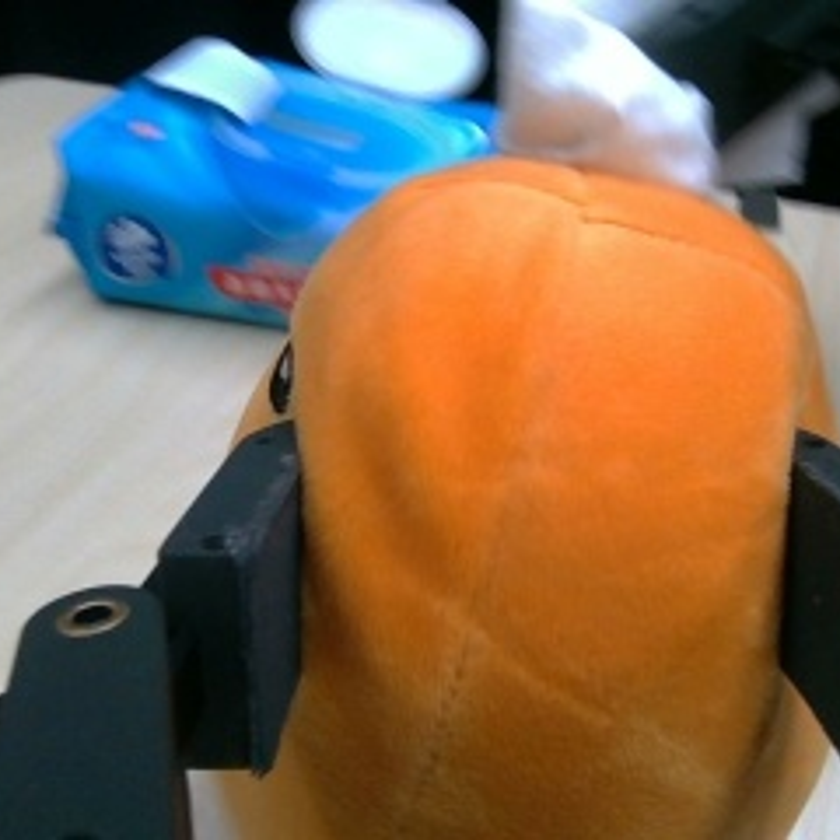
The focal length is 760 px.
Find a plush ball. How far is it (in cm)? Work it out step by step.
Position in the image: (558, 369)
Edges: (305, 494), (784, 510)
Span in pixels = √((784 − 305)² + (510 − 494)²) = 479 px
True span ≈ 5.4 cm
Depth = focal length × true span ÷ span in pixels = 760 × 5.4 ÷ 479 = 8.6 cm
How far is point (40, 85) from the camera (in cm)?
52.1
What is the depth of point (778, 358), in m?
0.087
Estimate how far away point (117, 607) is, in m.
0.066
